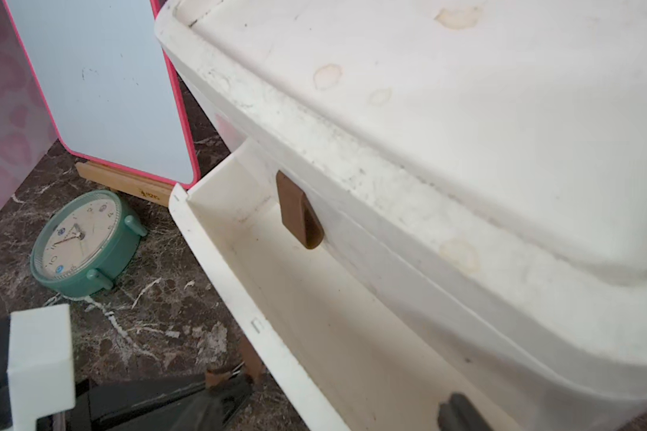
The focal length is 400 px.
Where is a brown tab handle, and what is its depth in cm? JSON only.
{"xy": [298, 216], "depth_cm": 18.1}
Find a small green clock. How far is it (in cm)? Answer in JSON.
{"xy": [89, 240], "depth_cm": 47.7}
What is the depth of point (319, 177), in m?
0.133
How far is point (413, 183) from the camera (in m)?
0.111
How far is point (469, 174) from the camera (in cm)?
12.0
